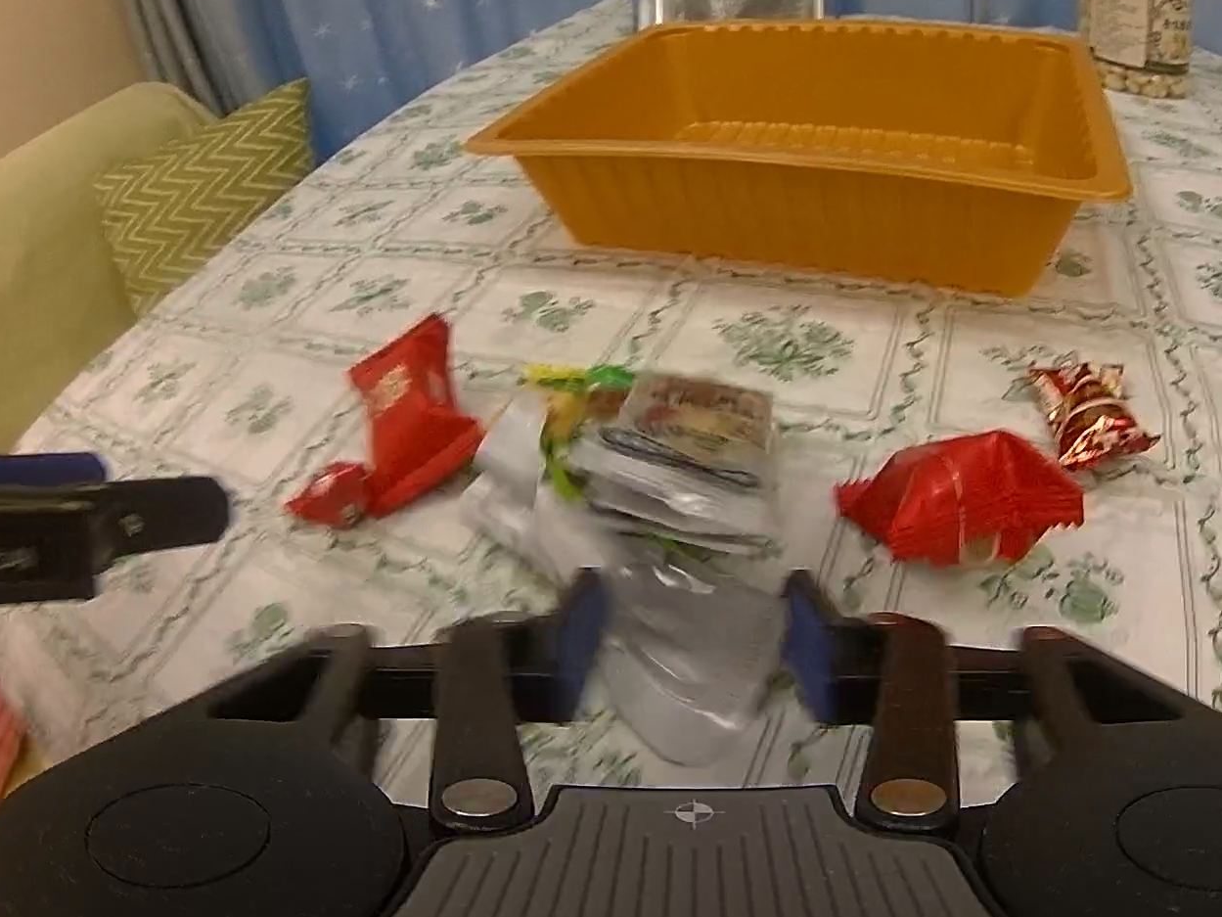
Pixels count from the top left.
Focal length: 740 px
lens-to-empty orange tray @ column 793, row 165 distance - 24.7cm
lens-to-silver foil packet @ column 686, row 567 distance - 15.9cm
lens-to-small red candy @ column 334, row 498 distance - 21.5cm
lens-to-large red packet @ column 412, row 410 distance - 22.6cm
